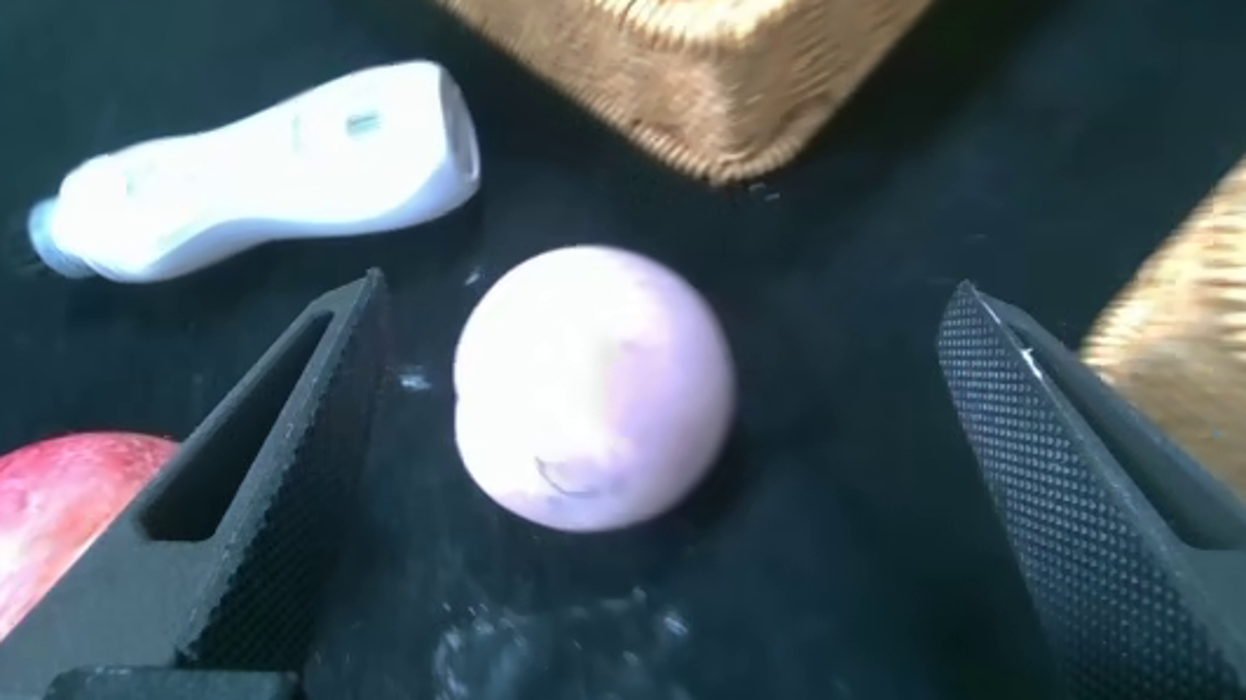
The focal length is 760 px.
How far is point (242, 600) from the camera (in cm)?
7.6
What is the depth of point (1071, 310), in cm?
19.2
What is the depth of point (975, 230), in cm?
20.3
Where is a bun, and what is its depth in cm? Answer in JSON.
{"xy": [593, 389], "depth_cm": 15.6}
